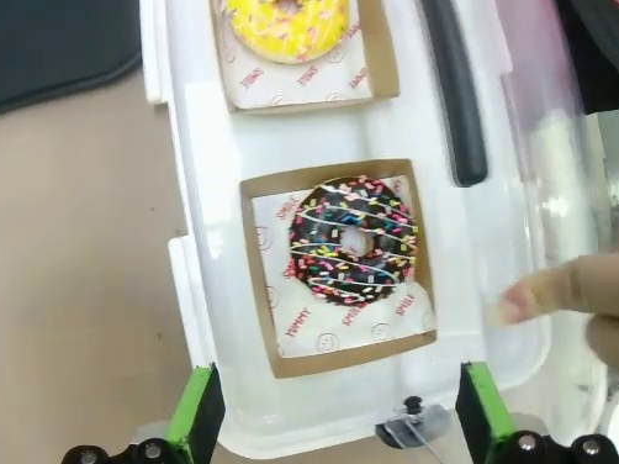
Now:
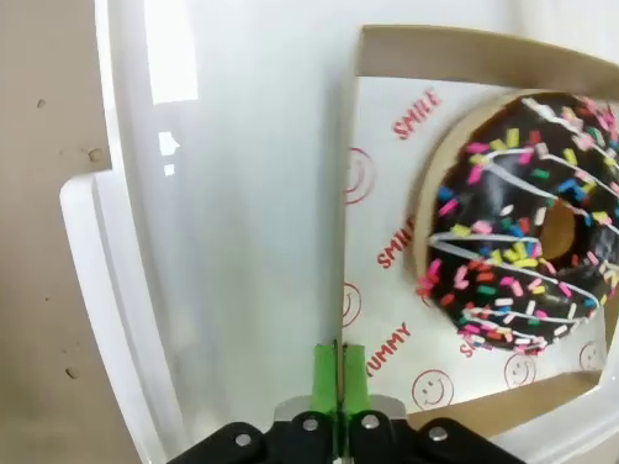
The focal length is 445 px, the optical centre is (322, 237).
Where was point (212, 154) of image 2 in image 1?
[227, 232]
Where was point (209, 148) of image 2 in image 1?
[226, 229]
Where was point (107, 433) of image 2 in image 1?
[174, 371]
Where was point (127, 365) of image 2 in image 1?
[191, 317]
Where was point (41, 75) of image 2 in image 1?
[152, 198]
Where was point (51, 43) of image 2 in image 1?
[155, 185]
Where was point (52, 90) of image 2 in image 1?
[157, 205]
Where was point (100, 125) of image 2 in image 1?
[179, 220]
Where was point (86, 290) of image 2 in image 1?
[177, 283]
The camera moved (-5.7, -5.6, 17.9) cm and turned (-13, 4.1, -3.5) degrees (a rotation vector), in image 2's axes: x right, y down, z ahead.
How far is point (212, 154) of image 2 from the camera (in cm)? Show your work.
Match in image 1: (227, 232)
Lens distortion: small
With the camera's turn undone = (227, 232) rotated by (13, -4.1, 3.5) degrees = (193, 121)
Shift in y = 121 - 154 = -33 px
Pixels from centre = 121 - 237 = -116 px
Depth = (focal length * move down - pixels from centre * move ahead) / shift = (445 * (-5.6) - (-116) * 17.9) / (-33) = (-2492 - (-2076.4)) / (-33) = -415.6 / (-33) = 12.6 cm
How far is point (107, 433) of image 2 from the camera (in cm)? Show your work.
Match in image 1: (174, 371)
Lens distortion: too large to triangulate
Depth by eye ≈ 15.2 cm
